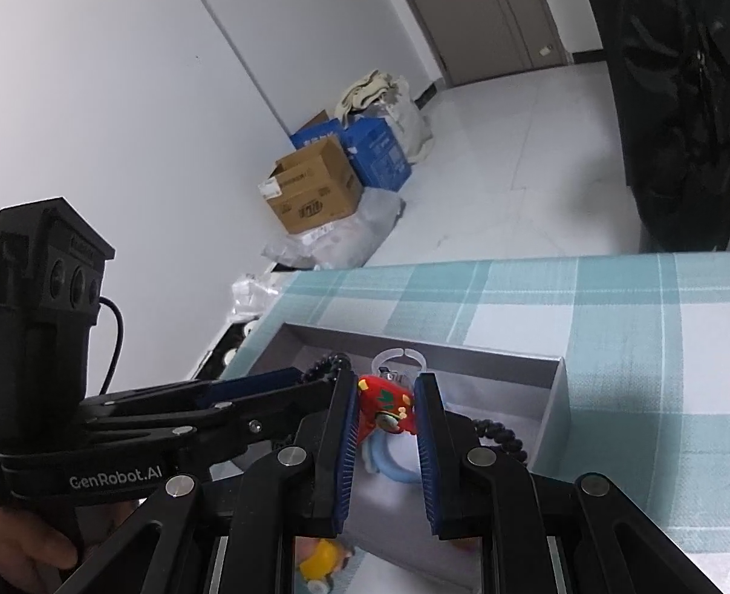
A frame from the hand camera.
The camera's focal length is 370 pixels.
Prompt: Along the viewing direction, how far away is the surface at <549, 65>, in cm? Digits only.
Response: 176.1

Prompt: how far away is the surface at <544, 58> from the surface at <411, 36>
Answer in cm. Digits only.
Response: 86.6

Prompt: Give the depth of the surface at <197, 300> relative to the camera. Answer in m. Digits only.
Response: 1.078

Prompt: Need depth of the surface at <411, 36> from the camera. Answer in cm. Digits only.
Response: 199.1

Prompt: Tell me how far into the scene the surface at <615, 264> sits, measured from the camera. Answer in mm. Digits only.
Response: 217

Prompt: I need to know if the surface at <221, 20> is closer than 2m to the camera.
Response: yes

